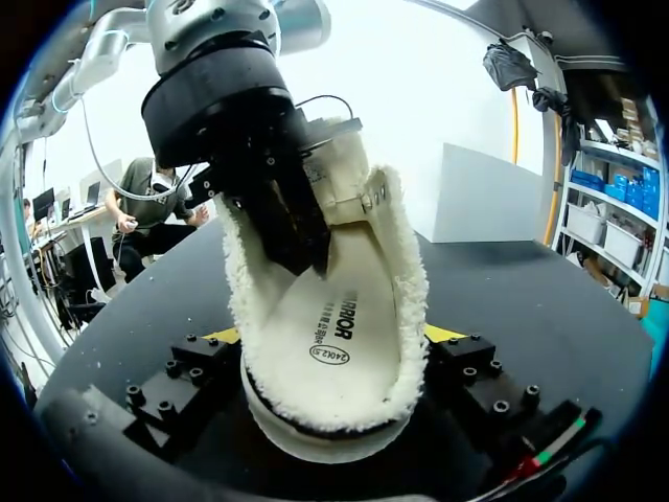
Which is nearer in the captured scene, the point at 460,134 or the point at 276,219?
the point at 276,219

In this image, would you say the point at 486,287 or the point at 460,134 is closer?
the point at 486,287

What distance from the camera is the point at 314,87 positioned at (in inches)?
48.12

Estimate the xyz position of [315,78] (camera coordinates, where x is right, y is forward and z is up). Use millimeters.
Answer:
(-140, 1194, 1186)

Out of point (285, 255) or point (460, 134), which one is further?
point (460, 134)

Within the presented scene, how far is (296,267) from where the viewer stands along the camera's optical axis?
0.535 feet

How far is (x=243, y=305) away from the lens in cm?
8.7

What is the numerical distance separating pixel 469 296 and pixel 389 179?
0.141 meters

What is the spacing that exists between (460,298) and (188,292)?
240mm

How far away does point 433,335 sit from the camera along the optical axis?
0.283ft

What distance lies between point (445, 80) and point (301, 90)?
3.633 feet

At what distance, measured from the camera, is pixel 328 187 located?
0.616 ft

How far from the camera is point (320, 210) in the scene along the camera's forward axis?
149mm

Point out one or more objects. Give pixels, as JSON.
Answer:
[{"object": "shoe", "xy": [410, 298]}]

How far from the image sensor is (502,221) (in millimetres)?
300

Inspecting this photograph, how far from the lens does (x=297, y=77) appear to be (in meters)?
1.183

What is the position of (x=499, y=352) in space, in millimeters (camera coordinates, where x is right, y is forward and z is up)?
(109, 104, -69)

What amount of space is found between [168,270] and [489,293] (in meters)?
0.336
